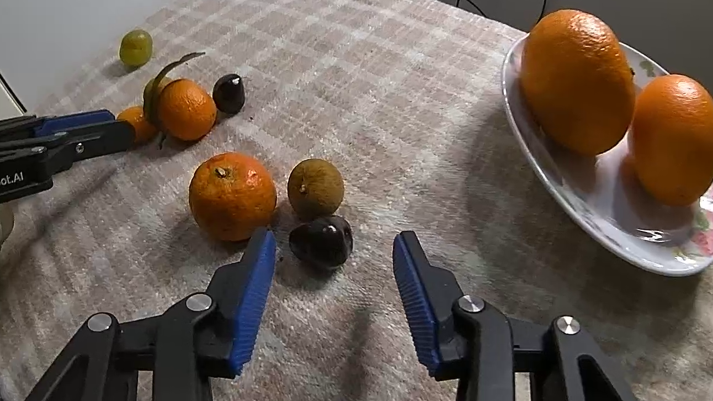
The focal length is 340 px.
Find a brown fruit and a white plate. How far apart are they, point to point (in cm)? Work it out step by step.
Brown fruit: at (314, 188), depth ≈ 14.2 cm
White plate: at (599, 190), depth ≈ 13.9 cm
Gap across the image ≈ 15.0 cm
Depth gap = 14.2 - 13.9 = 0.3 cm
Total distance = √(gap across the image² + depth gap²) = √(15.0² + 0.3²) = 15.0 cm
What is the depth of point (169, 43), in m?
0.280
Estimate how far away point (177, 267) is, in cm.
14.2
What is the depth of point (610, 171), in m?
0.145
